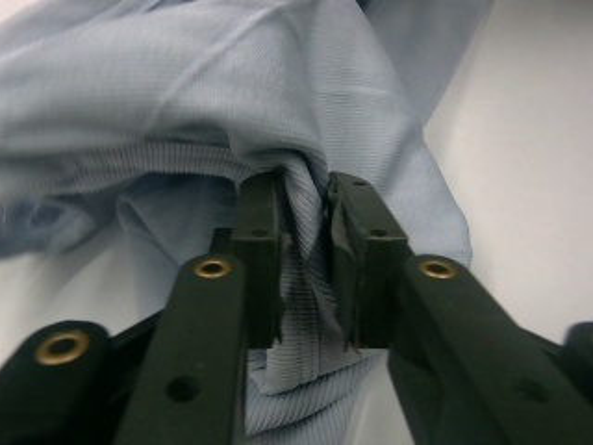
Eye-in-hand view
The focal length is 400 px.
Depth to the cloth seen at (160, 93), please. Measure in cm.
8.7 centimeters
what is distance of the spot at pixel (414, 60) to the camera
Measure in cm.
19.5 centimeters
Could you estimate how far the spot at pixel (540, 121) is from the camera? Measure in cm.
18.1 centimeters
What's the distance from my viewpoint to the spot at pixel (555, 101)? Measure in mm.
188 millimeters
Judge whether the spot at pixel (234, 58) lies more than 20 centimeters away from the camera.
no
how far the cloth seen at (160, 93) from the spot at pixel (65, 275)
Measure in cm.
10.0 centimeters
